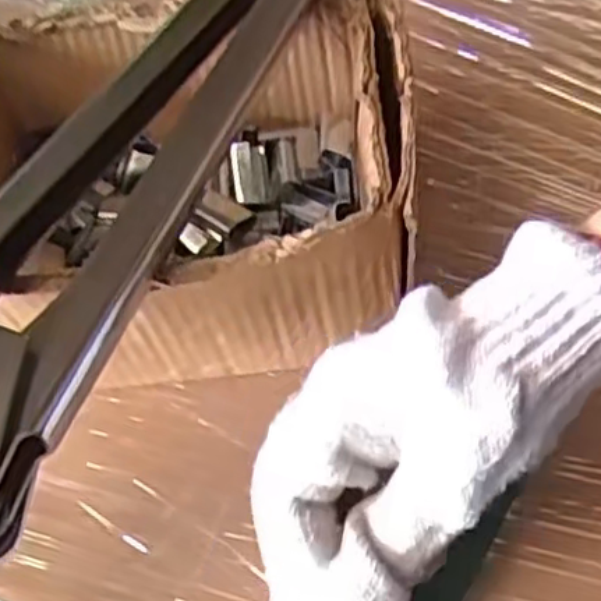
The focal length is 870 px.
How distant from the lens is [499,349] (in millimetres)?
260

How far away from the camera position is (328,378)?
11.55 inches

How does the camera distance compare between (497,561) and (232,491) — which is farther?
(232,491)

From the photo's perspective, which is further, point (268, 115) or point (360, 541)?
point (268, 115)

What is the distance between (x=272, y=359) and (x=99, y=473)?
87 mm

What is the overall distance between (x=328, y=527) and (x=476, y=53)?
1.151ft

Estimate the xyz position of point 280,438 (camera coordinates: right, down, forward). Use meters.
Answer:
(-0.007, 0.047, 0.292)

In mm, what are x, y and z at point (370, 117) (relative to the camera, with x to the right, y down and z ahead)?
(29, -73, 359)

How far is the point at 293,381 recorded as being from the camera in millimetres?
392

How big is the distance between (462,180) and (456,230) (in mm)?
37

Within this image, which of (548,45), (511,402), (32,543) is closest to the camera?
(511,402)

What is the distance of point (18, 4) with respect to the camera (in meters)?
0.61

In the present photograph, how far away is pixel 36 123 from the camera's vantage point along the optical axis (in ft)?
1.51

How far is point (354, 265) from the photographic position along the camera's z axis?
0.34m

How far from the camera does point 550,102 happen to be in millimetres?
490

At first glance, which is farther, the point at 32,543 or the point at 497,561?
the point at 32,543

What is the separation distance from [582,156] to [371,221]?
193 millimetres

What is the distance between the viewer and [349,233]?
32.5 cm

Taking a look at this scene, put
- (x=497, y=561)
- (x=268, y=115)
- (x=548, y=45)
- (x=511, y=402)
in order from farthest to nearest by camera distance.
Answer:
(x=548, y=45), (x=268, y=115), (x=497, y=561), (x=511, y=402)

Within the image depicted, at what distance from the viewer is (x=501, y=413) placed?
25.2cm

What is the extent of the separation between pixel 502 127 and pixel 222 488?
0.844 ft

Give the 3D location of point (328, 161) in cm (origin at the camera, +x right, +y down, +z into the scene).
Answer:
(1.4, -6.8, 44.0)
